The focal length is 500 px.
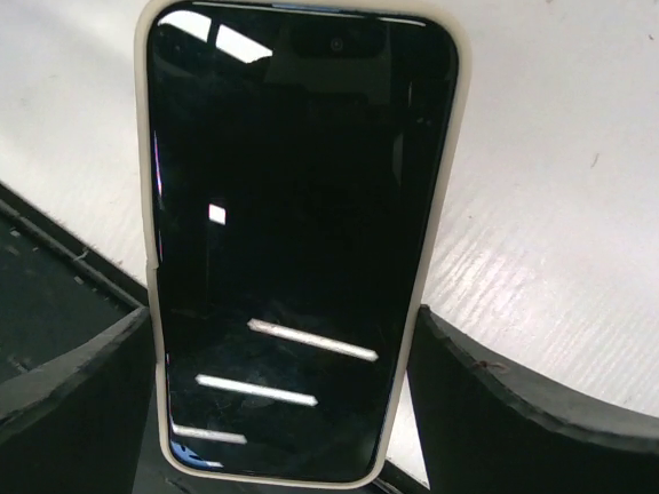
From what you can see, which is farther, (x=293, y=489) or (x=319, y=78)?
(x=293, y=489)

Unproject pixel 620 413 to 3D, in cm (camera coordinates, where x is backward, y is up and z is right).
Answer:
(-7.8, -2.6, 4.4)

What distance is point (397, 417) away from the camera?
9.37 inches

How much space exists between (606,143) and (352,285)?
15.6cm

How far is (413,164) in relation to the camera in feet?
0.380

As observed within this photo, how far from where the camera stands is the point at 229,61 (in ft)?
0.344

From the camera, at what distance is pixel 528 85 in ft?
0.735

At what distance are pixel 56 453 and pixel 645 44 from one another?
0.842ft

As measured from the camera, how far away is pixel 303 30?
10.3 cm

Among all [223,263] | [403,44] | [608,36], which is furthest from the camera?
[608,36]

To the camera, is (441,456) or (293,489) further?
(293,489)

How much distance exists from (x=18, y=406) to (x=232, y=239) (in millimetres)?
62

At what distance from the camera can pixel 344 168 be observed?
0.116 meters

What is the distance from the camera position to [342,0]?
4.09 inches

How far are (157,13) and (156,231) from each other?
0.050 metres

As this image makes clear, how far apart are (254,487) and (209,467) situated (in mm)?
99

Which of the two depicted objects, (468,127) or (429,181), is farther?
(468,127)

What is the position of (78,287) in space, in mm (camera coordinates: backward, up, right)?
(-247, -21, -132)

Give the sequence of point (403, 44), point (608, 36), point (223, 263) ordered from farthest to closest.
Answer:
point (608, 36) → point (223, 263) → point (403, 44)

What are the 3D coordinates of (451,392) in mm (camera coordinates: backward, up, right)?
(-107, -31, 26)

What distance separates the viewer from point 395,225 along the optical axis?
123mm

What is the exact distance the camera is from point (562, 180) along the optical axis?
0.738 feet

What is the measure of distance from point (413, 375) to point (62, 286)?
0.198 meters
